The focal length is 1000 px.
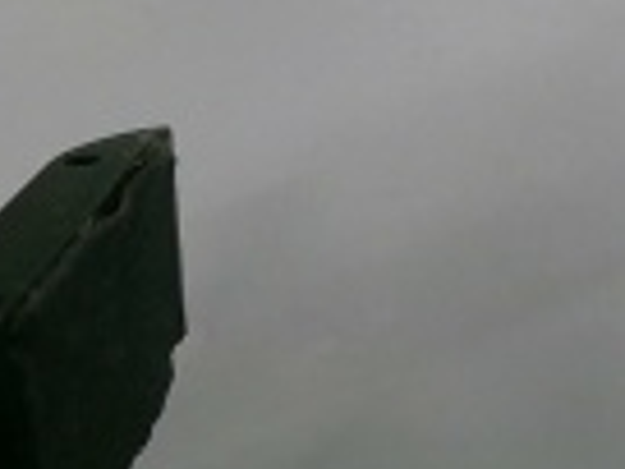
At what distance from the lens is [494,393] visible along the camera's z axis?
0.13 metres

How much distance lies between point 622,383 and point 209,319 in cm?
5.5

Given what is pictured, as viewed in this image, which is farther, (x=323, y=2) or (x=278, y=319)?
(x=323, y=2)

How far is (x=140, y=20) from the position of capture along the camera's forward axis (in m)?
0.16

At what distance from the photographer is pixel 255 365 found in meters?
0.13

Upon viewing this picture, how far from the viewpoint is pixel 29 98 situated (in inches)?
6.18

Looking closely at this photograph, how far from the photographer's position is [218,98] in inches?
6.03

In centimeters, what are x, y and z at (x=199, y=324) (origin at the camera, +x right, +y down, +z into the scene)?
(-1.5, 1.2, 13.7)

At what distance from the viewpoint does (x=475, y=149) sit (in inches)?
5.69

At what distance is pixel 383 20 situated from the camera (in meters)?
0.16

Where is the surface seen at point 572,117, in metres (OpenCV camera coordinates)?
(0.039, -0.017, 0.145)

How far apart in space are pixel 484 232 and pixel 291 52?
0.141 feet

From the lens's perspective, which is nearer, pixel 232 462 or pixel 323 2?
pixel 232 462

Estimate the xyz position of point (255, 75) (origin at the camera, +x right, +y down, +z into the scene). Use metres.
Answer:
(-0.009, -0.025, 0.155)

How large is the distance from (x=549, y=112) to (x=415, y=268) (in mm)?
32

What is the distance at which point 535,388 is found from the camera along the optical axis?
0.418 feet

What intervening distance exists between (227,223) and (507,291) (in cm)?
4.0

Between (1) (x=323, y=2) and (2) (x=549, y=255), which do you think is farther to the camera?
(1) (x=323, y=2)

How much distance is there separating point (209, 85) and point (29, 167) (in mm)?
29

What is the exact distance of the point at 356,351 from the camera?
0.13 metres
